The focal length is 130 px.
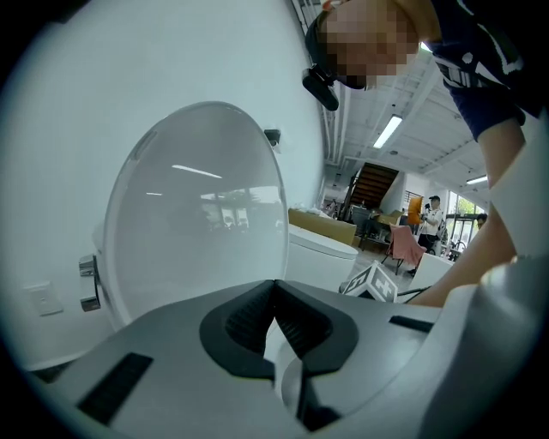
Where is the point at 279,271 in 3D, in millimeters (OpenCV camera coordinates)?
(16, 153, 351)

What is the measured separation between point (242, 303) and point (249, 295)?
0.01 metres

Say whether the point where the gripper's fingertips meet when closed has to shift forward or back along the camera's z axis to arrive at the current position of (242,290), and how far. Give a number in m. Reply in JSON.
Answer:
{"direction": "back", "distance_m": 0.025}

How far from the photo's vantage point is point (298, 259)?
3.100 ft

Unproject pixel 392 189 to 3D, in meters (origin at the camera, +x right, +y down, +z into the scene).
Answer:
(4.093, -0.957, 3.489)

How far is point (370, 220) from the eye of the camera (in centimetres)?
333.2

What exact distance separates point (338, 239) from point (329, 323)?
1493mm

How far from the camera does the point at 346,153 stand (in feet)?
12.44

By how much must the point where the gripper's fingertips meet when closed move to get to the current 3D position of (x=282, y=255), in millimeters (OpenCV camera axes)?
(18, 54, 251)

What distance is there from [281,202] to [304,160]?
5.434 ft

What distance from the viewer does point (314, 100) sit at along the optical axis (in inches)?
61.51

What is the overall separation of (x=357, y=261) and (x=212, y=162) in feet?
9.42

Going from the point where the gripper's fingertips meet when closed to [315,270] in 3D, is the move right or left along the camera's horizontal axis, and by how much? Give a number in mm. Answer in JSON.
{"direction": "right", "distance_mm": 300}

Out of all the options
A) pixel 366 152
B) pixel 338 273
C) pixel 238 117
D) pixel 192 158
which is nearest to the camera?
pixel 192 158

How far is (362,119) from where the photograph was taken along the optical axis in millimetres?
2163

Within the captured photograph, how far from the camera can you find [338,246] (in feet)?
3.10

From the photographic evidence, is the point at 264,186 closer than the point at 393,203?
Yes

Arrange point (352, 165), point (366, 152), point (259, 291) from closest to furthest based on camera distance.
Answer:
point (259, 291), point (366, 152), point (352, 165)

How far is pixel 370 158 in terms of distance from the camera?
3500 mm

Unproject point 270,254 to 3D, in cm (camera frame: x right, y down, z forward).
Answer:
(-0.8, 9.5, 32.7)

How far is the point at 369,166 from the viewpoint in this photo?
12.508ft

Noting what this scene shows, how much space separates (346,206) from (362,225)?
91.4 centimetres

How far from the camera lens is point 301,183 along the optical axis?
6.299 ft

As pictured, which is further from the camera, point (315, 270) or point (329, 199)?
point (329, 199)

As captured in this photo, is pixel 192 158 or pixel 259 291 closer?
pixel 259 291

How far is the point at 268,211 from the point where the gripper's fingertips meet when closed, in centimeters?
21.2

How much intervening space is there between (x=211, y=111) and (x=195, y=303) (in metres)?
0.21
